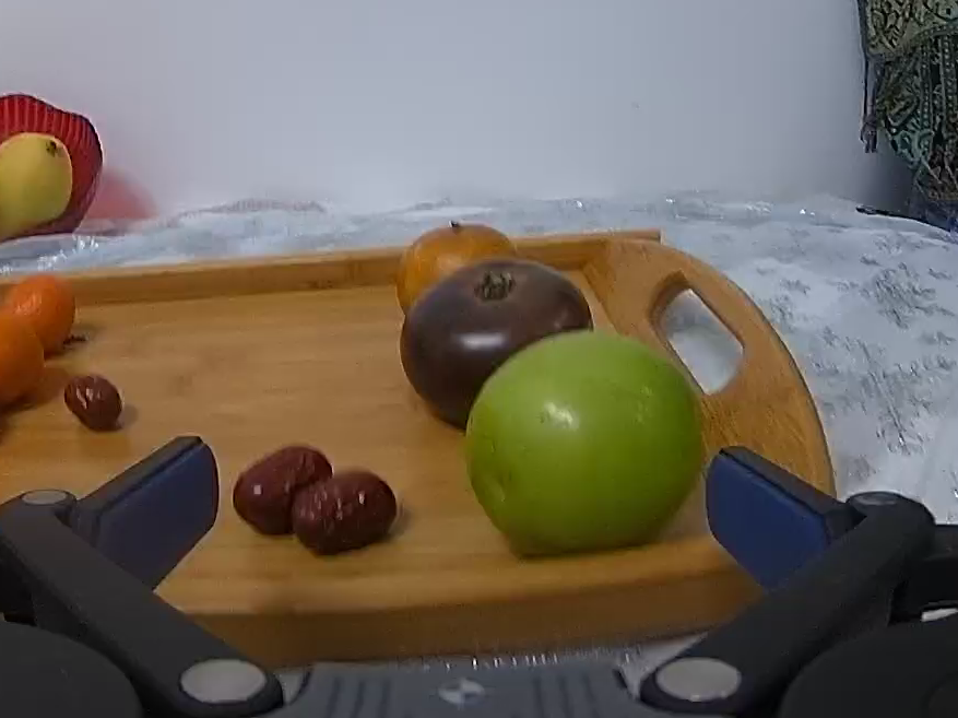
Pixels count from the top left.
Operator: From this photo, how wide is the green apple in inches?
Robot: ~2.3 inches
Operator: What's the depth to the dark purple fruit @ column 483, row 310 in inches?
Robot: ~10.3 inches
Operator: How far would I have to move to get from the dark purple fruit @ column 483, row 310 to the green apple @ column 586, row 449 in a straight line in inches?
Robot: ~3.6 inches
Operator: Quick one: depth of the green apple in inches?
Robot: ~7.0 inches
